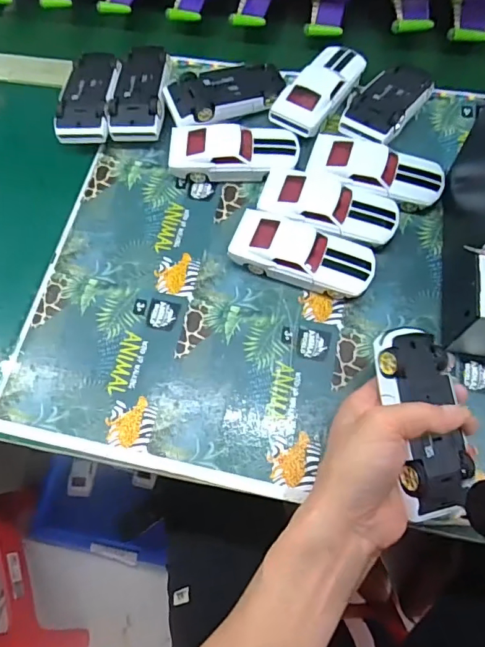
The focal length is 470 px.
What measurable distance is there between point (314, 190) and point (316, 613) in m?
0.34

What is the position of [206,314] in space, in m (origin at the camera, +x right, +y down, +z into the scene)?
(-0.033, -0.008, 0.433)

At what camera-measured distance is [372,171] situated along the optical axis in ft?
1.46

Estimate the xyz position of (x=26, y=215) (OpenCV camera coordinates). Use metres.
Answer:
(-0.222, -0.111, 0.480)

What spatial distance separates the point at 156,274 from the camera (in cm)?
45.0

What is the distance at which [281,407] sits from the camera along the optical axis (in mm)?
398

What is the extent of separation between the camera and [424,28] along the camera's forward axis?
52.9cm

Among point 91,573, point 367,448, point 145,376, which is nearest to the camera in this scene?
point 367,448

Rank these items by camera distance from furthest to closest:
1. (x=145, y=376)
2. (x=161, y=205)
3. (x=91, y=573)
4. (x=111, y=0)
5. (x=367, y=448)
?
(x=91, y=573)
(x=111, y=0)
(x=161, y=205)
(x=145, y=376)
(x=367, y=448)

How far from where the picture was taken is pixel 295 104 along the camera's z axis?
1.591 feet

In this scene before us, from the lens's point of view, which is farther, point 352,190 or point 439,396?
point 352,190

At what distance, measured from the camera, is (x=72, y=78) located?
1.671 feet

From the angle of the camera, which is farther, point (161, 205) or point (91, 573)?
point (91, 573)

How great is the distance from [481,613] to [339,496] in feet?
1.31

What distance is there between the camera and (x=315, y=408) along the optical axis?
39.6 centimetres

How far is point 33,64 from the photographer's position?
57.8 centimetres

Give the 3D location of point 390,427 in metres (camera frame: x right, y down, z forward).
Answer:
(0.092, 0.065, 0.291)

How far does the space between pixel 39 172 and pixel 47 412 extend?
263 mm

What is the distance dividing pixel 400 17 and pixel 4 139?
465 mm

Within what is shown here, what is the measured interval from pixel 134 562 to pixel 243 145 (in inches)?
34.67

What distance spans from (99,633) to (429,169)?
3.503ft

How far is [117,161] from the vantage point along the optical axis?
50.4 centimetres

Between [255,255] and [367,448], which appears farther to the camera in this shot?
[255,255]
